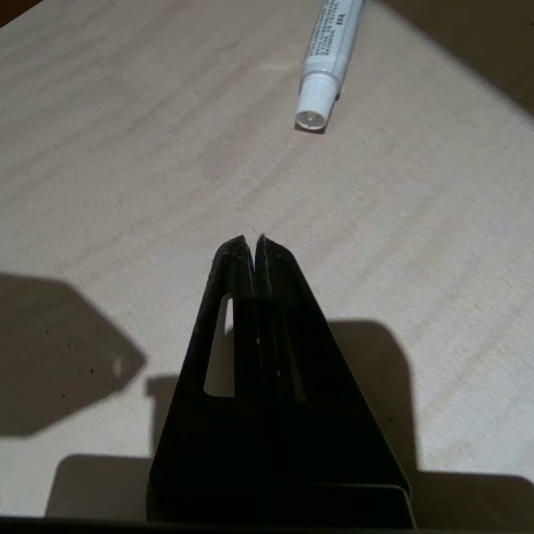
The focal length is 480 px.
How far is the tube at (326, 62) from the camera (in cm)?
13.4
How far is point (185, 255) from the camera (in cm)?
12.9
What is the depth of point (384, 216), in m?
0.124
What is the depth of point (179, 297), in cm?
12.5
